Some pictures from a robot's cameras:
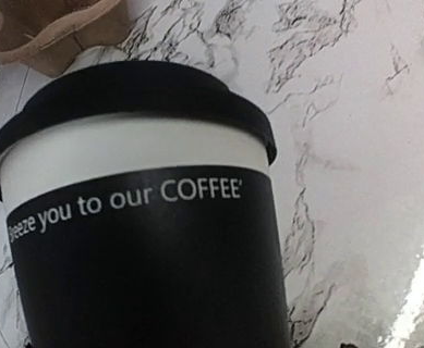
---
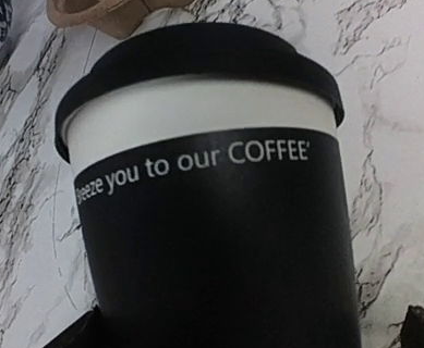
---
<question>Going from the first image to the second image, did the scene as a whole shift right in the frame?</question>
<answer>Yes</answer>
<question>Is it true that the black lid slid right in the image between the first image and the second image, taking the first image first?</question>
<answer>Yes</answer>
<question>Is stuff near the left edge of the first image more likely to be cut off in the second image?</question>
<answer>No</answer>
